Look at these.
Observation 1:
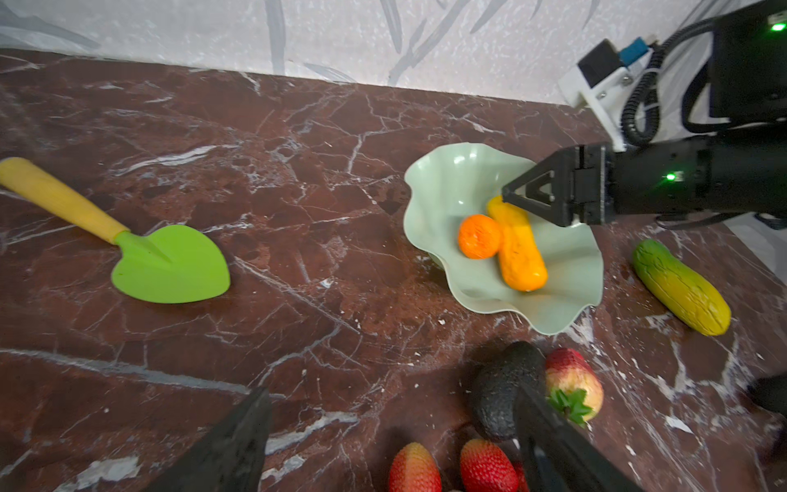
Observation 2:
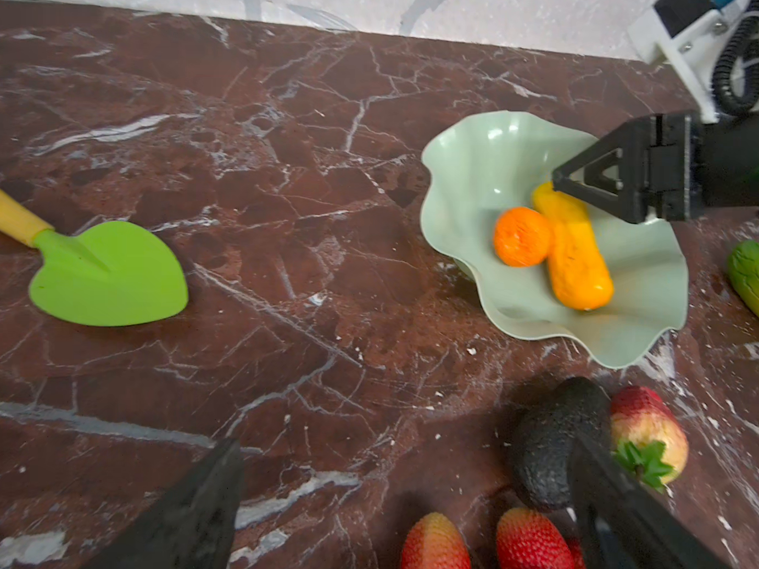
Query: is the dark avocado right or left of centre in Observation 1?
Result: Right
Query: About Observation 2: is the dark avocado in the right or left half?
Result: Right
